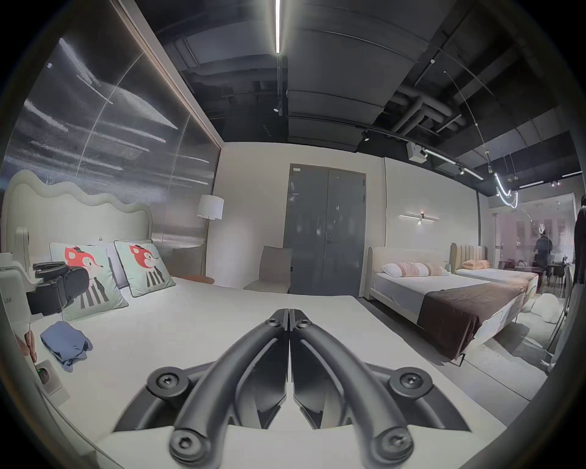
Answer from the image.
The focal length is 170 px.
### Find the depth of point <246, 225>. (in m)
2.9 m.

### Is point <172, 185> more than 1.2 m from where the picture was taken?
Yep.

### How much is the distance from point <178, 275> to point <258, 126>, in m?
3.0 m.

